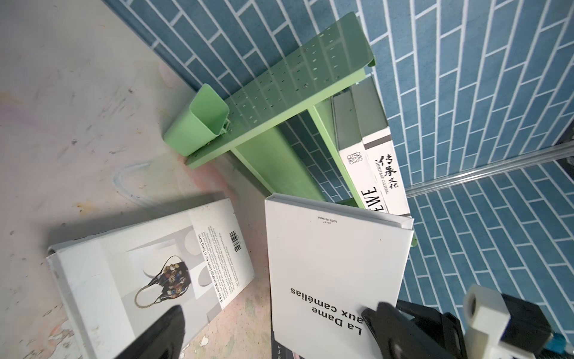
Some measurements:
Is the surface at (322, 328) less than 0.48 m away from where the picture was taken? yes
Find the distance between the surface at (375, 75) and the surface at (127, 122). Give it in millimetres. 531
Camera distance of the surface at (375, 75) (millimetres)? 484
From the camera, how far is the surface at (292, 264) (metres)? 0.263
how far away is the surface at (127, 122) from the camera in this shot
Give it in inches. 13.3
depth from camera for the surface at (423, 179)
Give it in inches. 32.9
